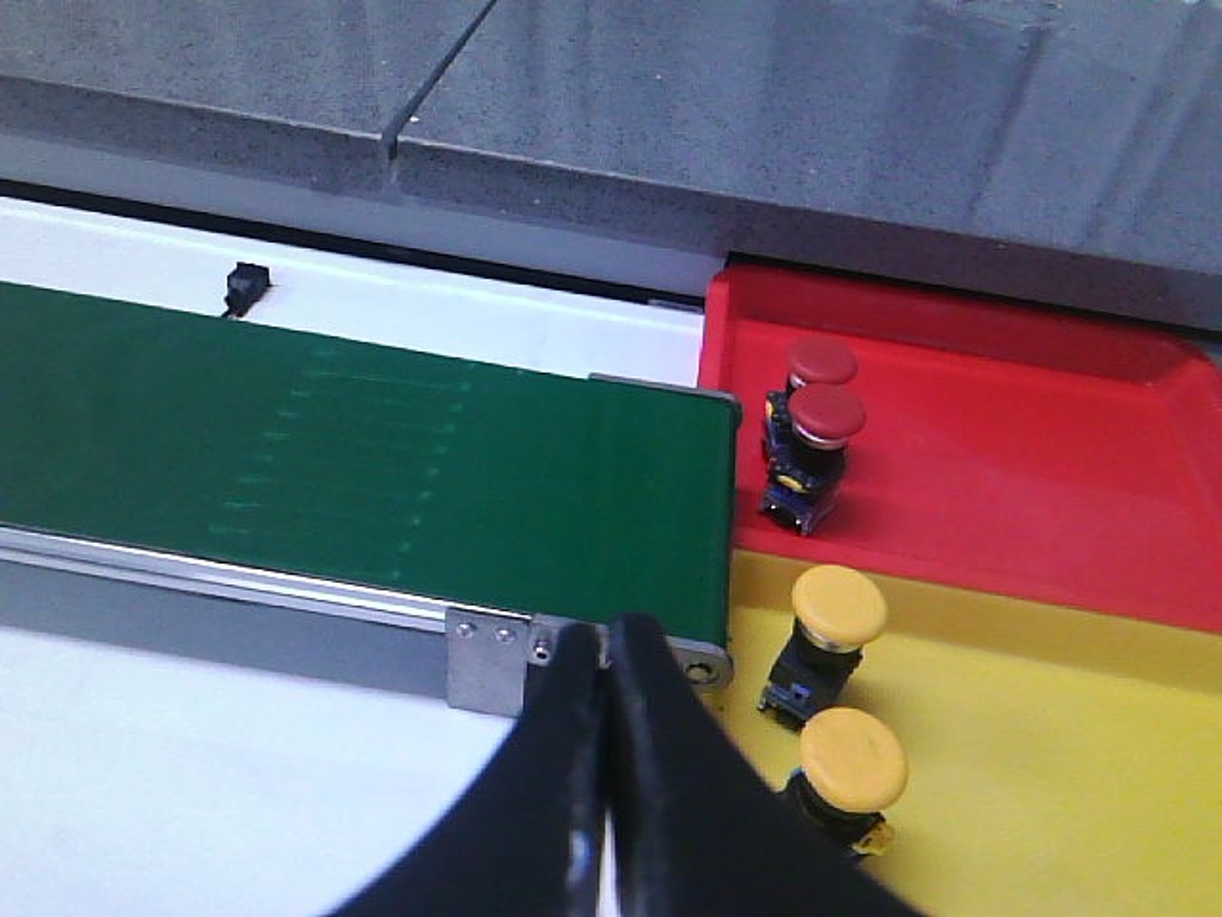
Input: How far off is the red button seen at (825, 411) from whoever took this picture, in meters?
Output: 0.463m.
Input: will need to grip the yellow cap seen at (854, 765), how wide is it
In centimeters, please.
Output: 3.6cm.
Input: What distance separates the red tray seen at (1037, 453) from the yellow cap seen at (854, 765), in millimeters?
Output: 317mm.
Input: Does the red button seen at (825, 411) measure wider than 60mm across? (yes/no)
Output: No.
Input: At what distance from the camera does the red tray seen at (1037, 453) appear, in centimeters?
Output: 57.0cm.
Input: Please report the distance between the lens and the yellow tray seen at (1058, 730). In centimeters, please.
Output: 42.9cm.
